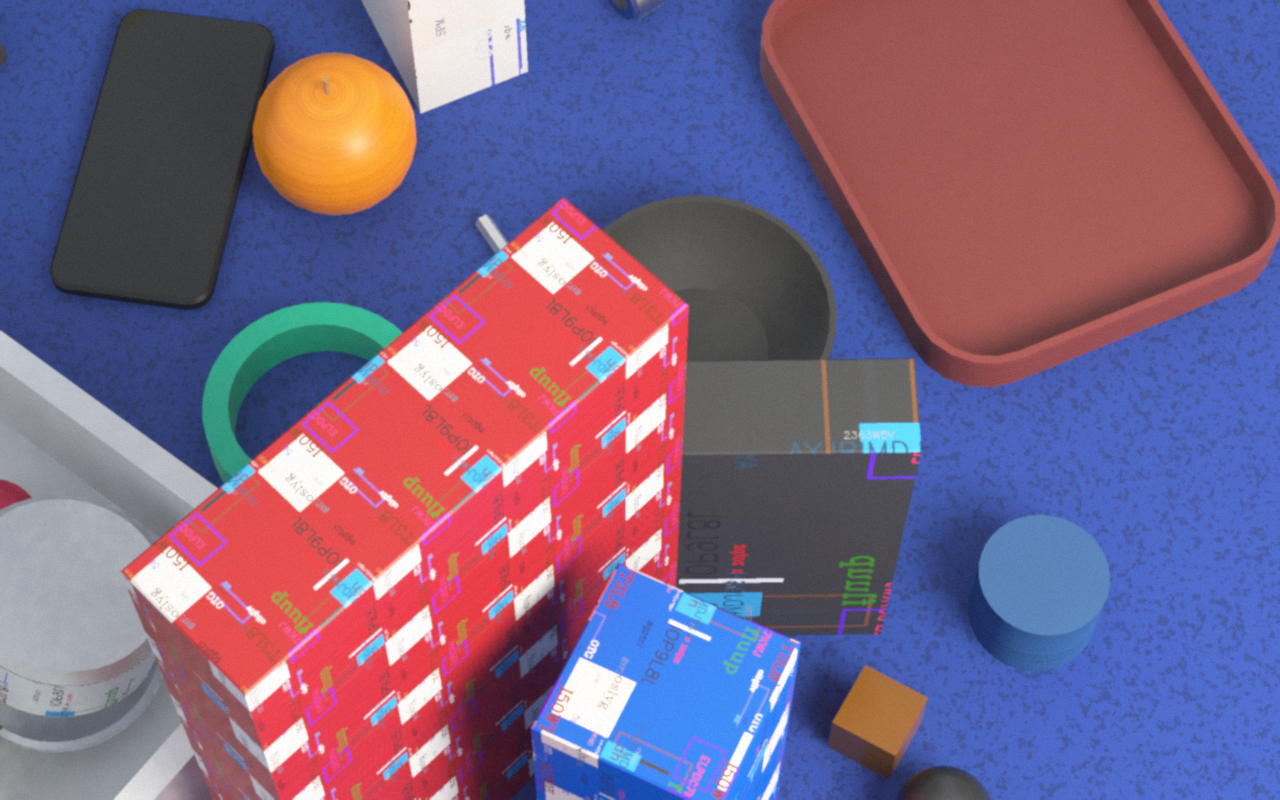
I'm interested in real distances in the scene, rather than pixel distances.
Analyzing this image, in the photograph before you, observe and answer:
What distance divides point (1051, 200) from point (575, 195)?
0.707 ft

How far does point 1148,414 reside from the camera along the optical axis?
1.186 m

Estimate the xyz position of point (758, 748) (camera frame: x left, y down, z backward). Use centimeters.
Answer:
(-4.1, 11.9, -93.2)

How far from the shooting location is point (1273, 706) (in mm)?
1124

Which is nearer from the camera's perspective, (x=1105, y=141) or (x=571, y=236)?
(x=571, y=236)

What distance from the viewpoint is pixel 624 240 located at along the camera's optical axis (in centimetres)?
119.1

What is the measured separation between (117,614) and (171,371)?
163 mm

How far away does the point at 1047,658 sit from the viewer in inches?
44.04

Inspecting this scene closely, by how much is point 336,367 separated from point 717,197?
0.183m

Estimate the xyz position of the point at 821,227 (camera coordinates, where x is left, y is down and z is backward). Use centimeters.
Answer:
(-8.2, -7.8, -122.8)

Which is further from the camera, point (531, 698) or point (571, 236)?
point (531, 698)

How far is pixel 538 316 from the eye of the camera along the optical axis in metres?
0.873

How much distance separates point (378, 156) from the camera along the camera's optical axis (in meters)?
1.184

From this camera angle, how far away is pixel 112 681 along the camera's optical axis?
105.3 centimetres

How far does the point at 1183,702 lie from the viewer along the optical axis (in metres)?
1.125

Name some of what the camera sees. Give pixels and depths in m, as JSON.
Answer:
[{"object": "box", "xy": [797, 489], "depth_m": 1.010}, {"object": "cylinder", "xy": [1038, 592], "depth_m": 1.104}]

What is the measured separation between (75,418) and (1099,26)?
511 mm

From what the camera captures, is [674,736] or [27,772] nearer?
[674,736]
